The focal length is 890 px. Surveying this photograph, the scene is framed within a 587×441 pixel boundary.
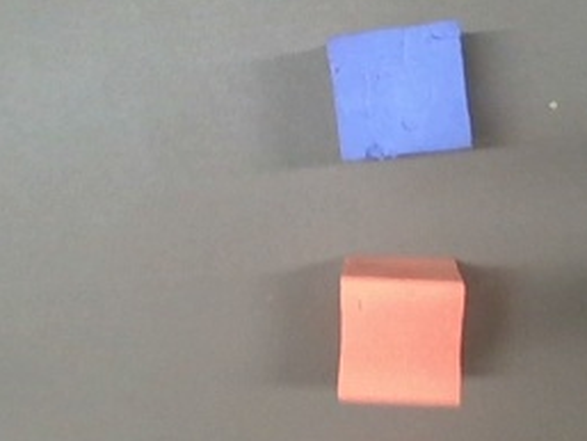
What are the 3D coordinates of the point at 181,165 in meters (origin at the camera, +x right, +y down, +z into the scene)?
(-0.060, -0.030, 0.485)

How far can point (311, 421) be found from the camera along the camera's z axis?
49.6 cm

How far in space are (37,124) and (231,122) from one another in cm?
10.7

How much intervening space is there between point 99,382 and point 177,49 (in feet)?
0.630

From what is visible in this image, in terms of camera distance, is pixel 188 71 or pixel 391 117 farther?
pixel 188 71

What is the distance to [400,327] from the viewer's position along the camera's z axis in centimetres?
43.2

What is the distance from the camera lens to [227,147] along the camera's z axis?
1.577 feet

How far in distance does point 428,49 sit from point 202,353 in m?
0.211

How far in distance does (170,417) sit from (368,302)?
14.8 centimetres

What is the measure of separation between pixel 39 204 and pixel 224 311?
0.118m

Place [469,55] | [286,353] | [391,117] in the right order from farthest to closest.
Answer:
1. [286,353]
2. [469,55]
3. [391,117]

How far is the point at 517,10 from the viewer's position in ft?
1.487

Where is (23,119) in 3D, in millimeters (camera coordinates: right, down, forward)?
(-147, -55, 491)

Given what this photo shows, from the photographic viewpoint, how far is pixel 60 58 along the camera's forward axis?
0.484 metres

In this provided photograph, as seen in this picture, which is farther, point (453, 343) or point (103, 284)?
point (103, 284)

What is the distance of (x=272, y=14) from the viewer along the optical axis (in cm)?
46.8

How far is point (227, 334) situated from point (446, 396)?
130mm

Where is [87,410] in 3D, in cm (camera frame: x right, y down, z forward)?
(-11.7, 10.8, 50.9)

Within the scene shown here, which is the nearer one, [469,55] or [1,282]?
[469,55]

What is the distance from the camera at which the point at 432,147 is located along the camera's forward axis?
412 mm

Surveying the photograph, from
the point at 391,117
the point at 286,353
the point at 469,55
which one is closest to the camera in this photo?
the point at 391,117

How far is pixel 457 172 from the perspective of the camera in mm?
469

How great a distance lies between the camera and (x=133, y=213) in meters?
0.491
